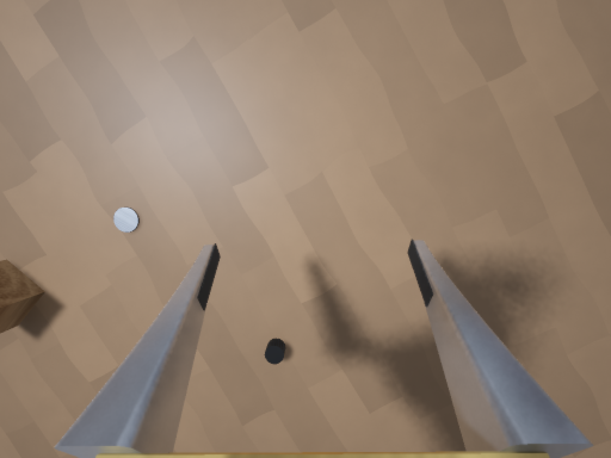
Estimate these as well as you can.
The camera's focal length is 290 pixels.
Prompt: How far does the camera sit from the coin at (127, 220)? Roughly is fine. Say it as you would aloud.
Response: twenty-three centimetres

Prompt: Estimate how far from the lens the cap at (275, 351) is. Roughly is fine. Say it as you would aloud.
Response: twenty-three centimetres

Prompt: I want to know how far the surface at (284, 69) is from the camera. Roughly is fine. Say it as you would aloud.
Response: twenty-two centimetres

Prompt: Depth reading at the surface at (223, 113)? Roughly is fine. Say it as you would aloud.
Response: twenty-two centimetres

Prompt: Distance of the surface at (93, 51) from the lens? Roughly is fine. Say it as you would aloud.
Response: twenty-two centimetres

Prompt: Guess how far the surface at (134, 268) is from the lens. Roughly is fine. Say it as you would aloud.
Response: twenty-four centimetres

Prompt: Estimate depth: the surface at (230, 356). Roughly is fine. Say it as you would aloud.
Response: twenty-five centimetres

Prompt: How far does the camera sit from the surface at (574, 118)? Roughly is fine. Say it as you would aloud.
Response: twenty-one centimetres

